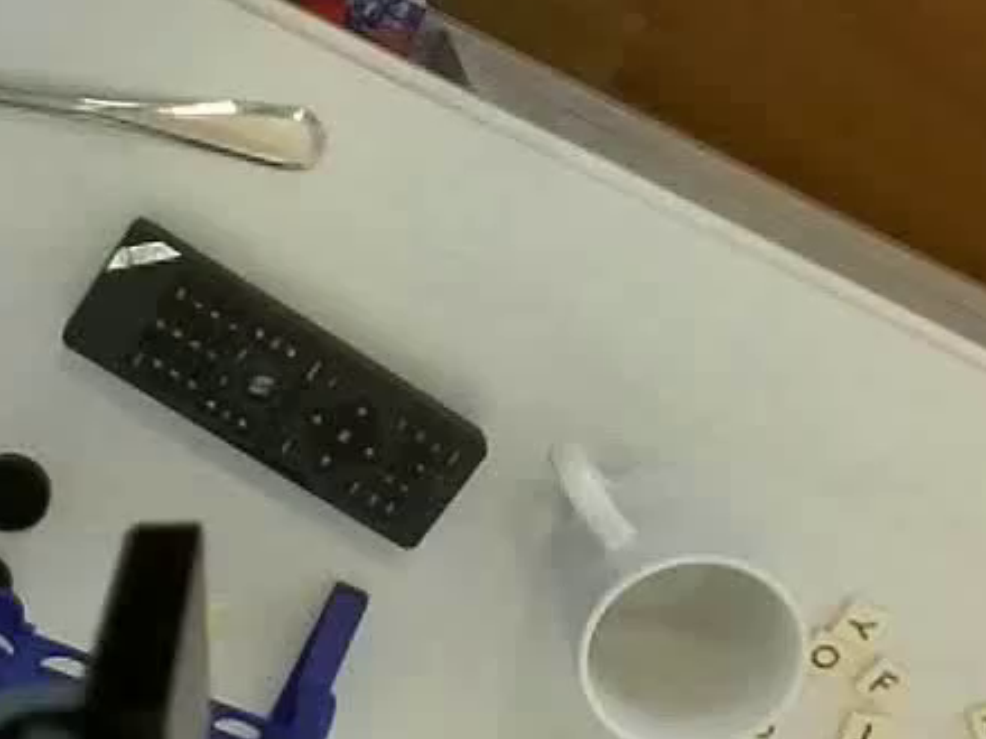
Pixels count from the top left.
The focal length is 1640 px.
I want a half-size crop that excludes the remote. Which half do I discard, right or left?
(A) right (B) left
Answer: (B)
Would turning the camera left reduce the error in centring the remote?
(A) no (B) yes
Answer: (B)
